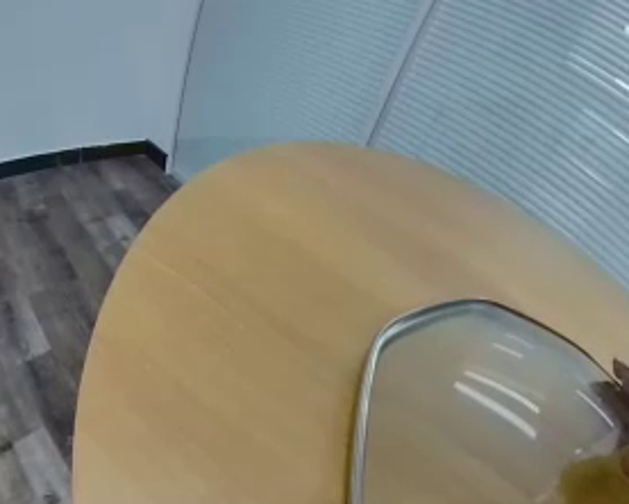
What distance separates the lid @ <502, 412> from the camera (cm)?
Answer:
Maybe 15.2 centimetres.
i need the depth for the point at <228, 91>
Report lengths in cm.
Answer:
142.2 centimetres or so.
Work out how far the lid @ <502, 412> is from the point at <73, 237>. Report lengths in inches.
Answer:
Roughly 59.2 inches.
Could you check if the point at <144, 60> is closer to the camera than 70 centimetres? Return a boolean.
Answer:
false
